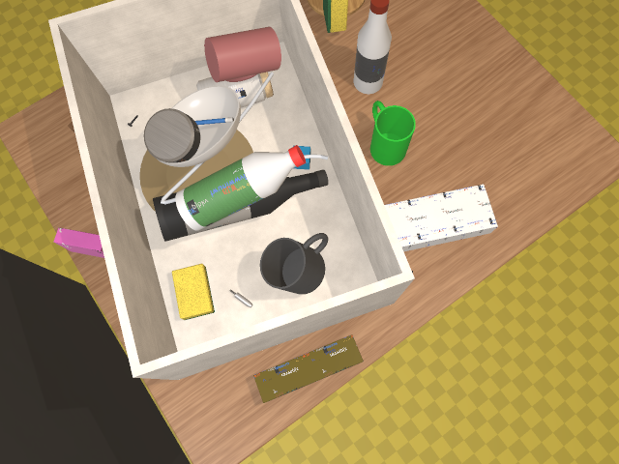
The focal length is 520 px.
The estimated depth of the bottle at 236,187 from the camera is 76cm.
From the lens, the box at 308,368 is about 86cm away.
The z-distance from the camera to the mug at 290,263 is 91cm.
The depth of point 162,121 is 82cm.
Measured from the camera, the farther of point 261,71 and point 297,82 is point 297,82.
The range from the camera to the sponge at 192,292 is 91cm.
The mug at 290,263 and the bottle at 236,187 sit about 20cm from each other.
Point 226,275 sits 94cm from the camera.
